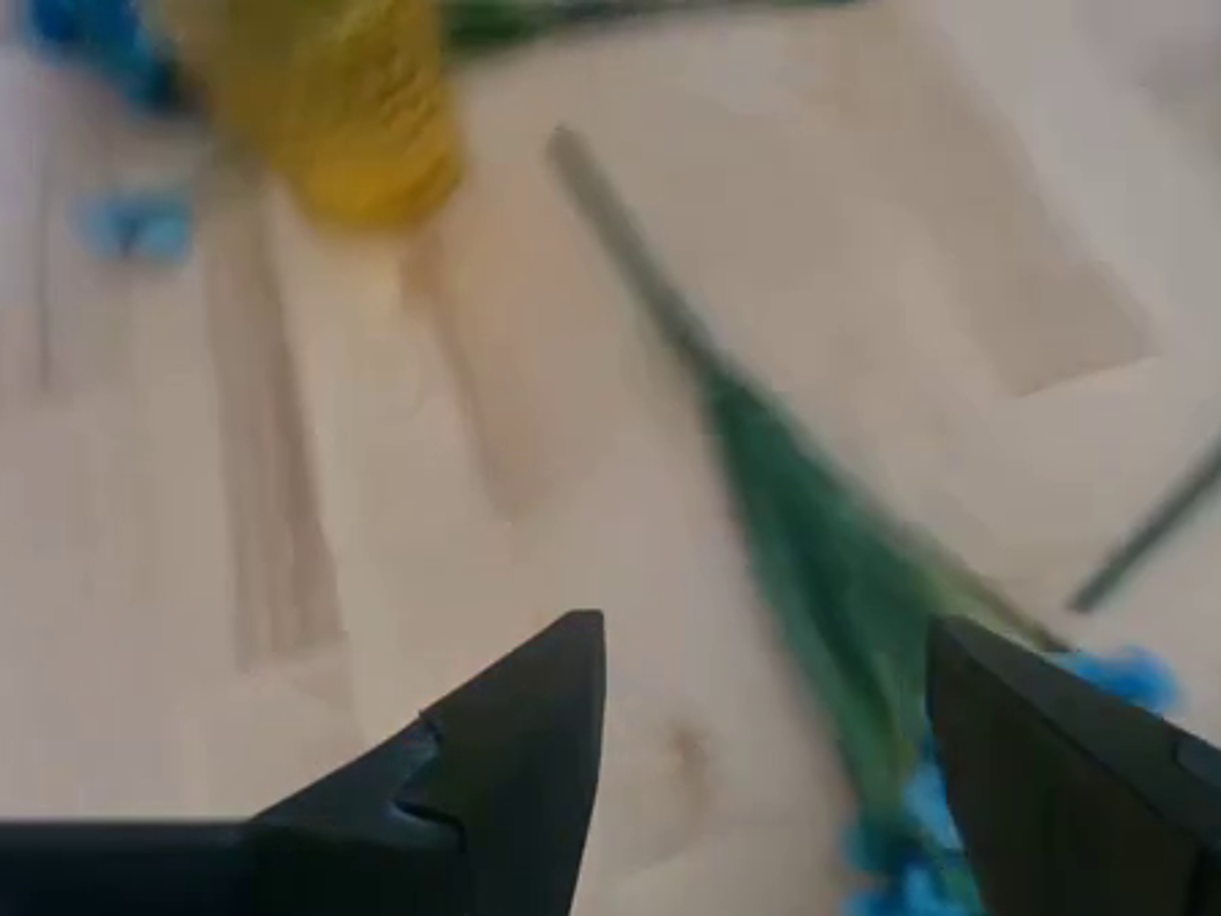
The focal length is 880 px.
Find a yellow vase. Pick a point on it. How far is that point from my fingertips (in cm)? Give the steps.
Where the fingertips would meet: pixel (774, 642), depth ≈ 10.9 cm
Yellow vase: pixel (319, 69), depth ≈ 22.0 cm
Forward = object depth - fingertip depth = 22.0 - 10.9 = 11.1 cm
Right of the fingertips ≈ -10.4 cm
Down from the fingertips ≈ -12.5 cm
Straight-line distance = √(forward² + right² + down²) = √(11.1² + (-10.4)² + (-12.5)²) = 19.7 cm
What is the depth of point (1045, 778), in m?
0.077
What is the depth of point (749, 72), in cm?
30.5
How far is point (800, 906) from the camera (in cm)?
19.1
